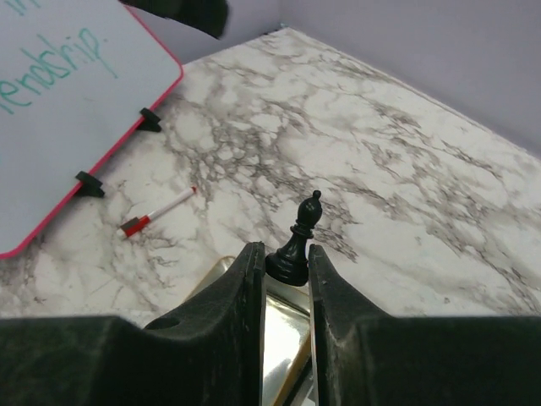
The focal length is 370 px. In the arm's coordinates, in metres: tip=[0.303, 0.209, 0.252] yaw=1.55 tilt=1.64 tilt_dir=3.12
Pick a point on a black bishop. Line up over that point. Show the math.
Black bishop: pixel (300, 240)
Spot straight below the gripper: (288, 251)
Offset right in the image ~ 0.004 m
Offset up in the image ~ -0.002 m
Image right, in the arm's axes = (cos(yaw), sin(yaw)) = (cos(1.55), sin(1.55)) = (0.021, 1.000)
Image up, in the arm's axes = (-sin(yaw), cos(yaw)) = (-1.000, 0.021)
Move = offset right * image right + offset up * image up = 0.004 * (0.021, 1.000) + (-0.002) * (-1.000, 0.021) = (0.002, 0.004) m
Target = tip + move = (0.303, 0.209) + (0.002, 0.004) = (0.305, 0.213) m
Distance to move = sqrt(0.002**2 + 0.004**2) = 0.004 m
Lined up already (within 0.02 m)? 0.004 < 0.02, so yes
